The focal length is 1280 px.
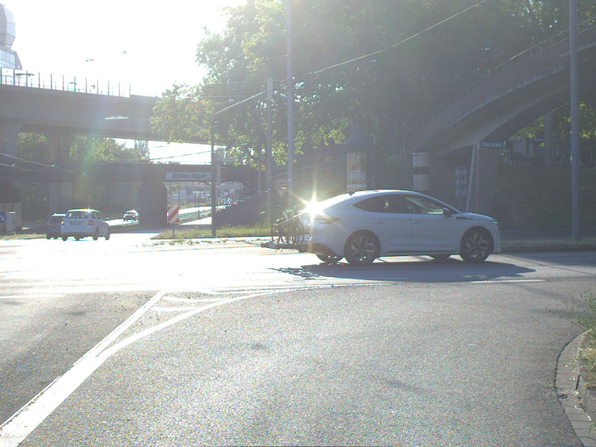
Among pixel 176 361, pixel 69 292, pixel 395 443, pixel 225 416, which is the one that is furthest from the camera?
pixel 69 292

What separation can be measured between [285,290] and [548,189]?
5648 centimetres

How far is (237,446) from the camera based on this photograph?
7841mm

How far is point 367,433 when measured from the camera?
8.24 meters

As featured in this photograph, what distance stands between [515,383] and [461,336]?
349 cm

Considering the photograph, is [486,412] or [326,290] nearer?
[486,412]

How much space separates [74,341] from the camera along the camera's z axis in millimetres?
13543

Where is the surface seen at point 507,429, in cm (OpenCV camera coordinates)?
(141, 138, 863)

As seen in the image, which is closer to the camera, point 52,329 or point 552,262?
point 52,329

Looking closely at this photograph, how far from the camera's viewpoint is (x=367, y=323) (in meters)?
15.5

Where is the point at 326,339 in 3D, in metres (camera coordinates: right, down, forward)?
(0.30, 1.24, 13.71)

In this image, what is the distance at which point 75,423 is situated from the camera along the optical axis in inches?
338

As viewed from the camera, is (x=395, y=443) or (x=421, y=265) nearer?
(x=395, y=443)

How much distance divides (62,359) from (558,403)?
15.7 ft

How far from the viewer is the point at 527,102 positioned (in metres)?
62.0

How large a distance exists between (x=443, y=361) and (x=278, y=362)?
5.12 ft

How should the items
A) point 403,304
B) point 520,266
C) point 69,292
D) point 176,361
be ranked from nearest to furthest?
1. point 176,361
2. point 403,304
3. point 69,292
4. point 520,266

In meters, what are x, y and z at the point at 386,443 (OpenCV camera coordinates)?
(0.57, 1.40, 8.21)

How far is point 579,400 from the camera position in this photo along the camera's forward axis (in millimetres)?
9935

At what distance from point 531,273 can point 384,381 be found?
14.3 meters

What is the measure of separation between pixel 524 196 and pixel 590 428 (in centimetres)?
6634

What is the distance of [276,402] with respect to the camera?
31.3ft

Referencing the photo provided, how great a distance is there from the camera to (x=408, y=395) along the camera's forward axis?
393 inches
